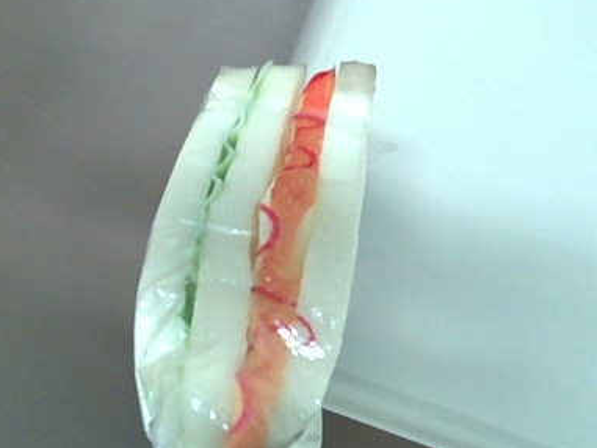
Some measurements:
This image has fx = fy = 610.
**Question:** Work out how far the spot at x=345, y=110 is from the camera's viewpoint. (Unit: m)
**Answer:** 0.15 m

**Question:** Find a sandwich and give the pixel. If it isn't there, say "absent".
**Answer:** x=257, y=307

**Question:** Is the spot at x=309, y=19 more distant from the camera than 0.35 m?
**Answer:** no

